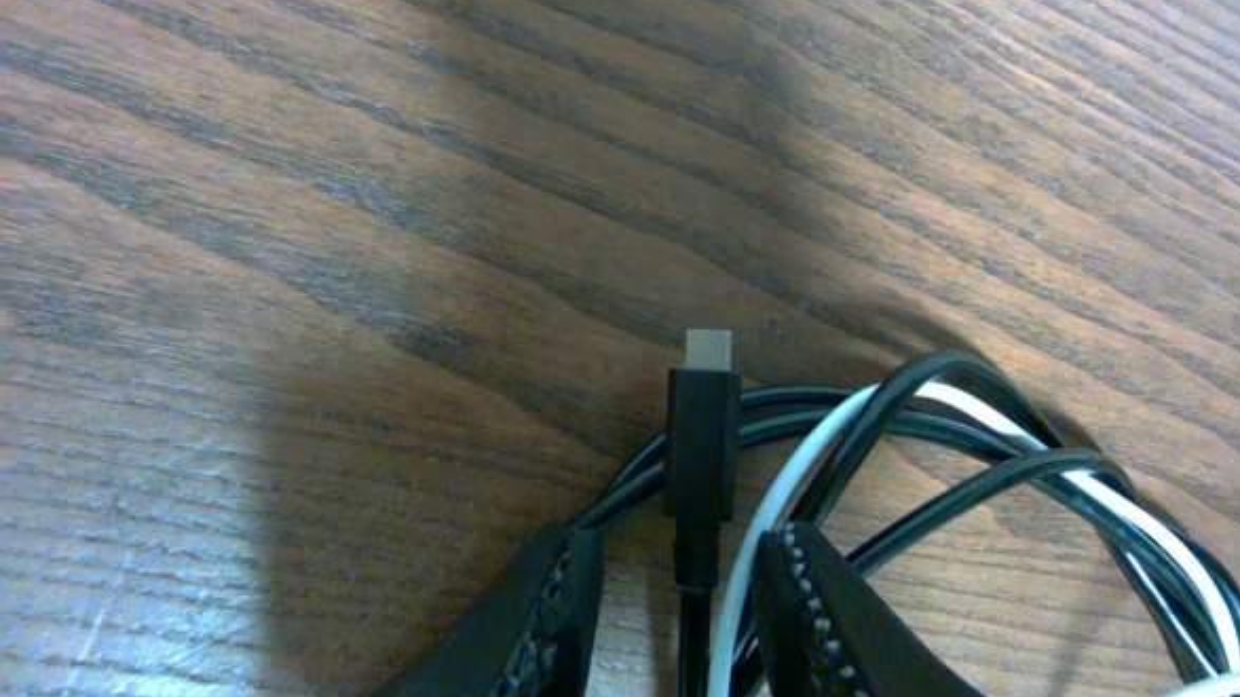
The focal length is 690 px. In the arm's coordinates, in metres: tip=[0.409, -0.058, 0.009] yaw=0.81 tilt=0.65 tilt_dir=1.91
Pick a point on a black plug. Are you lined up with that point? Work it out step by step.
Black plug: at (702, 383)
Where the gripper would land if lowered vertically: (669, 558)
Offset right in the image ≈ 0.003 m
Offset up in the image ≈ 0.025 m
Image right, in the arm's axes = (cos(yaw), sin(yaw)) = (cos(0.81), sin(0.81)) = (0.689, 0.724)
Image up, in the arm's axes = (-sin(yaw), cos(yaw)) = (-0.724, 0.689)
Move = offset right × image right + offset up × image up = 0.003 × (0.689, 0.724) + 0.025 × (-0.724, 0.689) = (-0.016, 0.019) m
Goal = tip + move = (0.409, -0.058) + (-0.016, 0.019) = (0.393, -0.039) m
Distance to move = √((-0.016)² + 0.019²) = 0.025 m
Lined up (within 0.02 m)? 0.025 ≥ 0.02, so no
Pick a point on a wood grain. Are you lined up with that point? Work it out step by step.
Wood grain: at (410, 167)
Where the gripper would land if lowered vertically: (669, 558)
Offset right in the image ≈ -0.038 m
Offset up in the image ≈ 0.058 m
Image right, in the arm's axes = (cos(yaw), sin(yaw)) = (cos(0.81), sin(0.81)) = (0.689, 0.724)
Image up, in the arm's axes = (-sin(yaw), cos(yaw)) = (-0.724, 0.689)
Move = offset right × image right + offset up × image up = -0.038 × (0.689, 0.724) + 0.058 × (-0.724, 0.689) = (-0.068, 0.012) m
Goal = tip + move = (0.409, -0.058) + (-0.068, 0.012) = (0.341, -0.046) m
Distance to move = √((-0.068)² + 0.012²) = 0.069 m
Lined up (within 0.02 m)? 0.069 ≥ 0.02, so no
